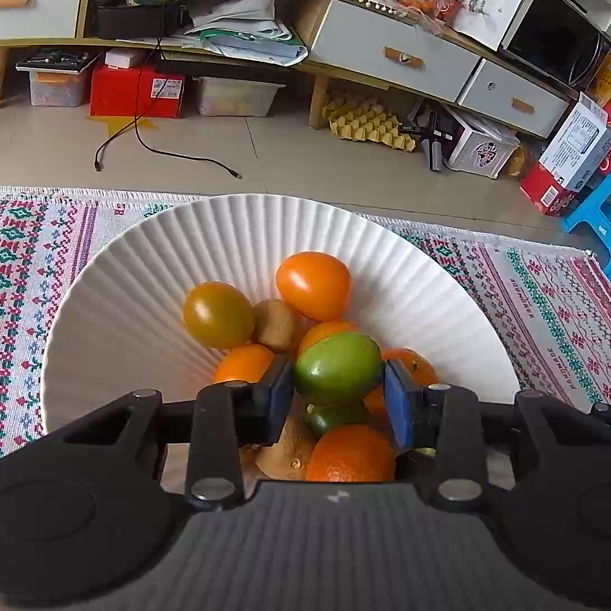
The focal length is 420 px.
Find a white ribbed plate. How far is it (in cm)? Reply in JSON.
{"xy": [120, 336], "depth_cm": 15.2}
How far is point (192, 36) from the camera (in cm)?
76.9
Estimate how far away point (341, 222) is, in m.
0.233
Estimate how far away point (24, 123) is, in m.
0.716
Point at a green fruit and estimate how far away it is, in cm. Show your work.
Position in the image: (339, 369)
Edge pixels: (331, 336), (345, 403)
Span in the image = √((345 - 331)² + (403 - 336)²) = 68 px
True span ≈ 2.5 cm
Distance from the camera = focal length · true span / span in the image = 420 · 2.5 / 68 = 15.4 cm
